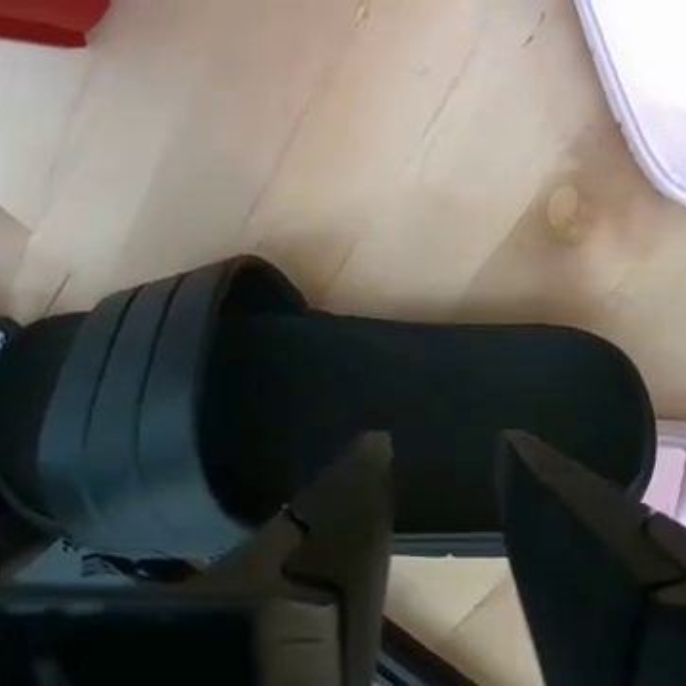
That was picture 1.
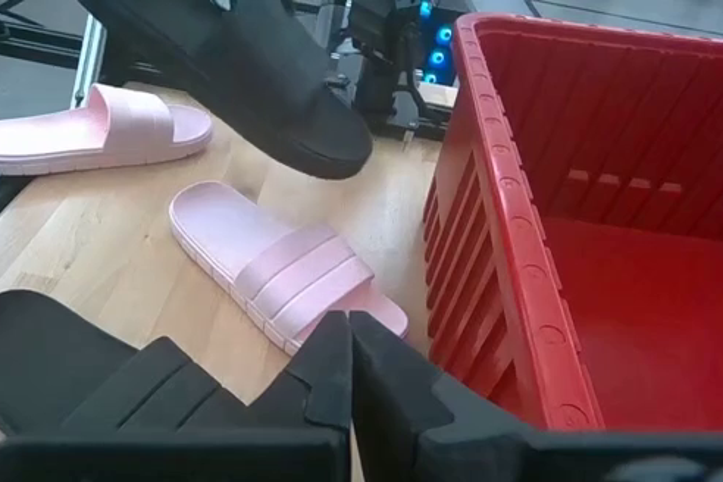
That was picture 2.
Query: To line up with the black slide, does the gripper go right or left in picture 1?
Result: left
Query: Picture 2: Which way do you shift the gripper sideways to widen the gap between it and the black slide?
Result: right
